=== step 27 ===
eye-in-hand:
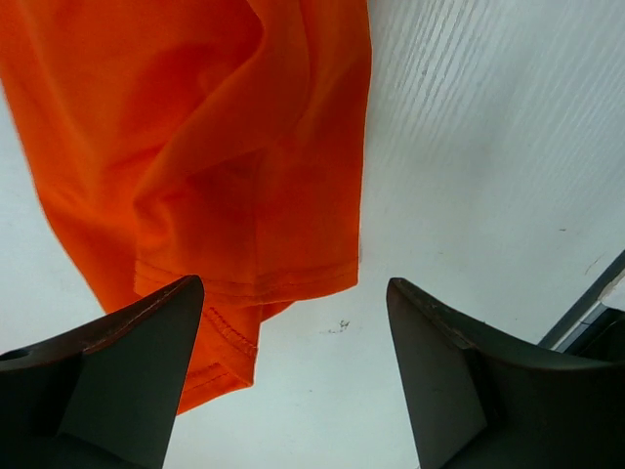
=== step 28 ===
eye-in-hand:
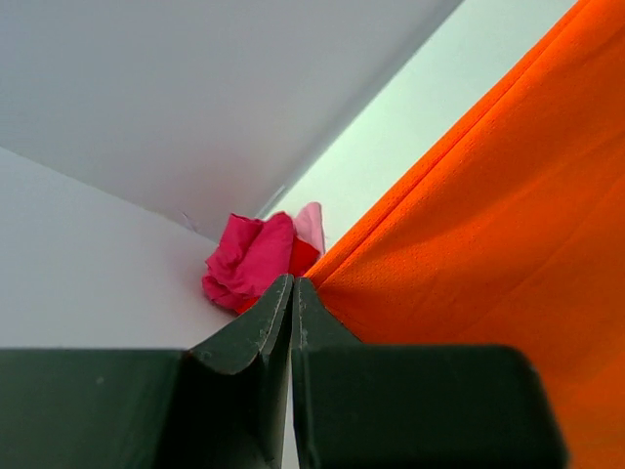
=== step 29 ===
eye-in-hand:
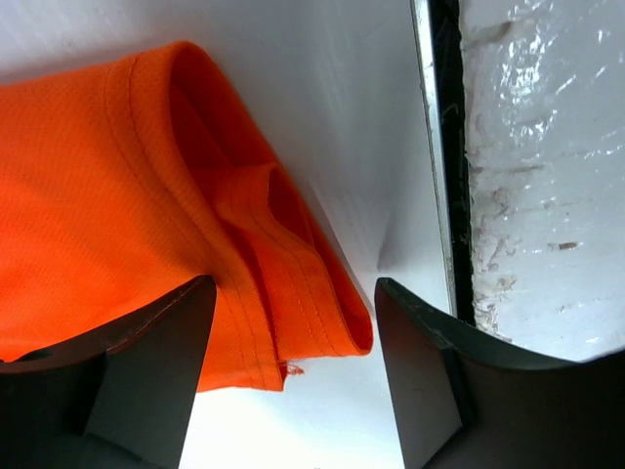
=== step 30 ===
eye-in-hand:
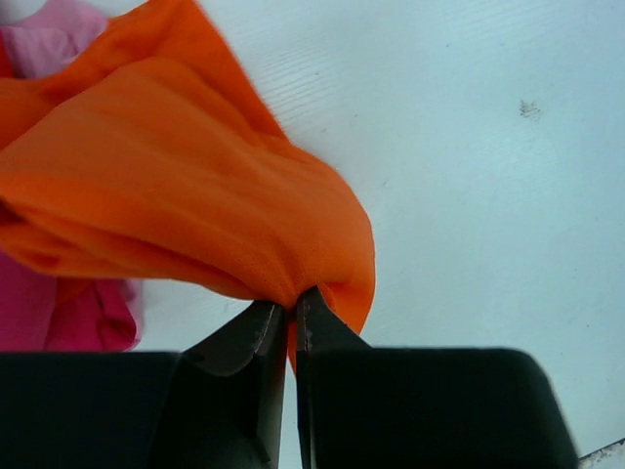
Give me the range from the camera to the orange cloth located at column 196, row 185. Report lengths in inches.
~7.2 inches.
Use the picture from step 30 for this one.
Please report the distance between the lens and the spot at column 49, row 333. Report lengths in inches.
~9.3 inches.
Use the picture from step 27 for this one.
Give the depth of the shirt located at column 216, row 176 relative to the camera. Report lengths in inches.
~6.5 inches.
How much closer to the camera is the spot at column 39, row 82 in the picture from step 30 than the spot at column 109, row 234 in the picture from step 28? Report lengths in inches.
16.4 inches.
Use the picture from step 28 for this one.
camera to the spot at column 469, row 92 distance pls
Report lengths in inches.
~28.3 inches.
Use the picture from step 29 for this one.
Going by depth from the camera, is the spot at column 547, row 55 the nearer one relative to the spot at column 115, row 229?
Yep.
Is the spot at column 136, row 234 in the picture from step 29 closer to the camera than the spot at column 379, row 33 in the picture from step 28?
Yep.
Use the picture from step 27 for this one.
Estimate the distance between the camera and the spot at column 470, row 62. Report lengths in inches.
~6.4 inches.
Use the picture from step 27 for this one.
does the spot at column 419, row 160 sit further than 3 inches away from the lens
Yep.
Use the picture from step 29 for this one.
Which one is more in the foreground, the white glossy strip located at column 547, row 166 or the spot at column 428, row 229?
The white glossy strip located at column 547, row 166.
